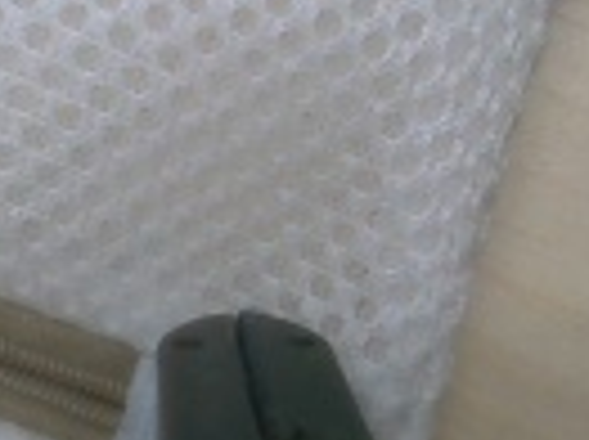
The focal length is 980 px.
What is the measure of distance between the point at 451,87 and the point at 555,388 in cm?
4.1

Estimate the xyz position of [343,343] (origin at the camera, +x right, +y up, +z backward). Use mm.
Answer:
(6, -17, -132)

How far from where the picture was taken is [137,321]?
0.415ft

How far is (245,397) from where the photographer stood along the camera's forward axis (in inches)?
3.45

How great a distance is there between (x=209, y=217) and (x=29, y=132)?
0.027 meters

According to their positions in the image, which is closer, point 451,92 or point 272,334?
point 272,334

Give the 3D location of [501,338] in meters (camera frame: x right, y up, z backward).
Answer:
(0.027, -0.016, -0.133)

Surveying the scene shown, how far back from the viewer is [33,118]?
133 mm

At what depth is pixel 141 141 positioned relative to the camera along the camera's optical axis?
134 millimetres

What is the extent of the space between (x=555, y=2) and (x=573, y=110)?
1.4 cm

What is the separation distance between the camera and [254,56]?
0.133 metres

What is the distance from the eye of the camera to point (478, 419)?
0.133 meters

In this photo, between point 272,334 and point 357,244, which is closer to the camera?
point 272,334

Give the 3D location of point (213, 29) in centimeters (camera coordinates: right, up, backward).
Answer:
(-1.1, 2.5, -13.3)

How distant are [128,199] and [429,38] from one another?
4.5 cm

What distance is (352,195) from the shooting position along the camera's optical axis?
0.134 metres

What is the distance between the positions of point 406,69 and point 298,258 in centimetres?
2.8

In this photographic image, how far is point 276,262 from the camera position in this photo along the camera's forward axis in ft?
0.443

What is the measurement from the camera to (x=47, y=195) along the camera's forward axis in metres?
0.134

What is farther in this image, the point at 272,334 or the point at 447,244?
the point at 447,244
